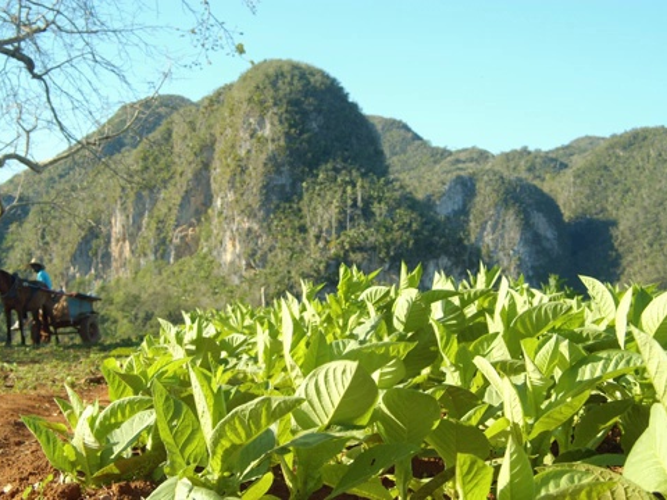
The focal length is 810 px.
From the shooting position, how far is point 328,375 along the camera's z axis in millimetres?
1103

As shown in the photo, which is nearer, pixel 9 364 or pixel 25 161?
pixel 9 364

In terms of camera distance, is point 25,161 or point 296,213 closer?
point 25,161

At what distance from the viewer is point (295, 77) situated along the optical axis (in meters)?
74.1

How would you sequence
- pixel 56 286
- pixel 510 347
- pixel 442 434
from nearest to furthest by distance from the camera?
pixel 442 434 < pixel 510 347 < pixel 56 286

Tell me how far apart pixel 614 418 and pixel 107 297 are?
5928cm

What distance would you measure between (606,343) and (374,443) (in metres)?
0.46

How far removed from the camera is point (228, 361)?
2150mm

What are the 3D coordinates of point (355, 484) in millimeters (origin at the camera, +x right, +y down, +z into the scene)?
(31, 337, 1167)

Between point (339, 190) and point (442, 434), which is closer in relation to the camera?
point (442, 434)

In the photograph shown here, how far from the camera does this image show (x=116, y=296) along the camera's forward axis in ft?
185

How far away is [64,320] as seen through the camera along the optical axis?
14543 millimetres

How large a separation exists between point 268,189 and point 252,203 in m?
1.92

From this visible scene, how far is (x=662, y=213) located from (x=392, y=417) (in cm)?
8092

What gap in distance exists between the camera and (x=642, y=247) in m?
73.6

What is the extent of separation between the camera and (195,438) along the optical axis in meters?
1.25

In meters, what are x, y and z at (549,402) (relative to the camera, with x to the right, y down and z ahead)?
(0.32, 0.22, 1.20)

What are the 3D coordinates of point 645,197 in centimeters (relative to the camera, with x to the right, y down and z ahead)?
(2986, -499, 7846)

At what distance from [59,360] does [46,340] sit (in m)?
5.76

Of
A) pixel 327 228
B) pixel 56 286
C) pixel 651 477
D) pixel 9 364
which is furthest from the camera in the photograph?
pixel 56 286

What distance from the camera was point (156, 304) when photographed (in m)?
49.8

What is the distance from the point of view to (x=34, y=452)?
2237 millimetres

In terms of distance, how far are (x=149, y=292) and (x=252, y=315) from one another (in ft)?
188
